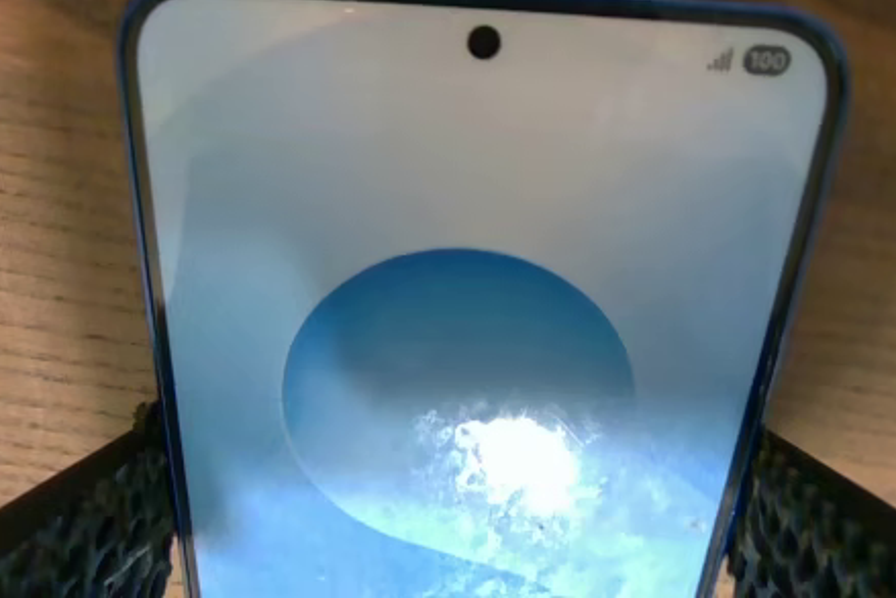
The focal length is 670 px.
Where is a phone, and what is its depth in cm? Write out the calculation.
Pixel: (480, 180)
Endpoints: (145, 284), (797, 284)
Apparent size = 797 - 145 = 652 px
Real size ≈ 7.6 cm
Depth = focal length × real size / apparent size = 670 × 7.6 / 652 = 7.8 cm
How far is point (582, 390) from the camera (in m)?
0.080
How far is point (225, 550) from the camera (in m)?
0.091
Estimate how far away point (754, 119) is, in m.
0.069
